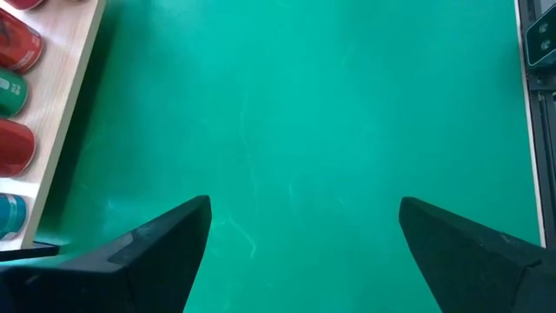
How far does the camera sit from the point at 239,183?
315mm

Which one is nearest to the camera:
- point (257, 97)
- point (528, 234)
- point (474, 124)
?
point (528, 234)

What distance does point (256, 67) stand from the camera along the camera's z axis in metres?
0.345

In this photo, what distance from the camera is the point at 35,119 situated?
0.340 meters

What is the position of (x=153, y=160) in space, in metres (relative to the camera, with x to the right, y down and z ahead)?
(-0.156, 0.002, 0.344)

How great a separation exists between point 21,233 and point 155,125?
182mm

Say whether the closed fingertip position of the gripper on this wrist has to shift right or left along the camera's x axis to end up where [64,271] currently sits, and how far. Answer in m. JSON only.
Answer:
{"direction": "left", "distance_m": 0.044}

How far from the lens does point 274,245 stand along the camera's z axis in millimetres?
291

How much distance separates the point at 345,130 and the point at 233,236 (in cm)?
16.6

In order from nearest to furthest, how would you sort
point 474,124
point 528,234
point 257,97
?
point 528,234
point 474,124
point 257,97

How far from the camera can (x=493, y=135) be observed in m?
0.272

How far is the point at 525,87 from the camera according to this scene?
27.6 cm

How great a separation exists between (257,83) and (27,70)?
0.303 meters

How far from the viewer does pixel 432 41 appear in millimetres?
308

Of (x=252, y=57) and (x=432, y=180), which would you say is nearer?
(x=432, y=180)

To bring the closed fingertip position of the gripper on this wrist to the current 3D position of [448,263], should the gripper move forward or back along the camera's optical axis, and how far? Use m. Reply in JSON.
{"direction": "back", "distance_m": 0.030}

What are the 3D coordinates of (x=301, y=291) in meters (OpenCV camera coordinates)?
(0.020, 0.130, 0.275)

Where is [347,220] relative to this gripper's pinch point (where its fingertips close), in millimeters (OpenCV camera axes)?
(58, 43, 173)

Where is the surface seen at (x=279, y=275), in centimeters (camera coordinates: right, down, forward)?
(-0.1, 11.7, 28.3)

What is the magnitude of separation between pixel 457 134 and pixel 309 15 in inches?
8.64

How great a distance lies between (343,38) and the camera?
33.1 cm

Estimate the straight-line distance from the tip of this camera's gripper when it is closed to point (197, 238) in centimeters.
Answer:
4.2

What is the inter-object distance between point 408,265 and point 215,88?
289 millimetres

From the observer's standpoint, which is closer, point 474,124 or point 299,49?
point 474,124

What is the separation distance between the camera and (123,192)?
34.2cm

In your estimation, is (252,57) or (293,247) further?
(252,57)
